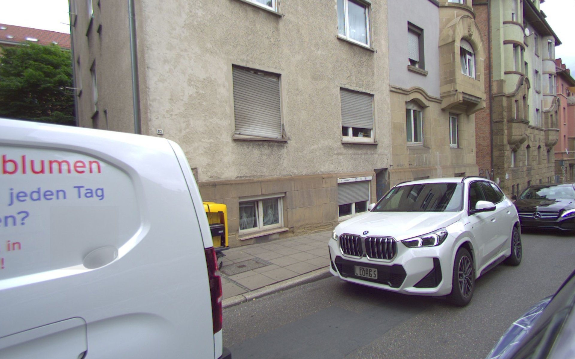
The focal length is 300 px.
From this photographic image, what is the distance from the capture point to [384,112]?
10.9m

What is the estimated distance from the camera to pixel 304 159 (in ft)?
27.3

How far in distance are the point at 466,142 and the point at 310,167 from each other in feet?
38.0

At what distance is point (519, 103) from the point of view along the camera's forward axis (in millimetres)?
20331

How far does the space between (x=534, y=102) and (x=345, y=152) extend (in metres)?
25.3

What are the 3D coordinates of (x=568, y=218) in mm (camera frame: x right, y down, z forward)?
(7644, 1106, 7978)

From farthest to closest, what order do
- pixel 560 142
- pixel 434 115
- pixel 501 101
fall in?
1. pixel 560 142
2. pixel 501 101
3. pixel 434 115

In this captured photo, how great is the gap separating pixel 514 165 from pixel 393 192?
21165 mm

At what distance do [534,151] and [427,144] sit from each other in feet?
59.8

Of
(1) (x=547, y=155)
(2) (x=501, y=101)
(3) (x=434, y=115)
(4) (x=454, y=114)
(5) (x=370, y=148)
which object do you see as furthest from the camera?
(1) (x=547, y=155)

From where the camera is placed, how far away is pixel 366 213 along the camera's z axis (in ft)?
16.1

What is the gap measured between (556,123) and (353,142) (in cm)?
3000

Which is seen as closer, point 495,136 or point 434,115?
point 434,115

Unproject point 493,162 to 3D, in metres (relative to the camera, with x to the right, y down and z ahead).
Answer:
(14.45, -0.89, 20.49)

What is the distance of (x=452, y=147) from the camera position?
14589 millimetres

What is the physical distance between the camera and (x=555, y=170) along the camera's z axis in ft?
98.0

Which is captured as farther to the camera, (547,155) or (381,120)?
(547,155)

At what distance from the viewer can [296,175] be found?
8066 mm

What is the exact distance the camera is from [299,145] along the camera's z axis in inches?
324

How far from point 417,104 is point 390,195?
896cm

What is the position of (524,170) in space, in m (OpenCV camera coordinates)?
(18.09, -0.40, 22.36)

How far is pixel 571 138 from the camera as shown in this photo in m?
36.6

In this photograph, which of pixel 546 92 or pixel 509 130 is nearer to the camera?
pixel 509 130
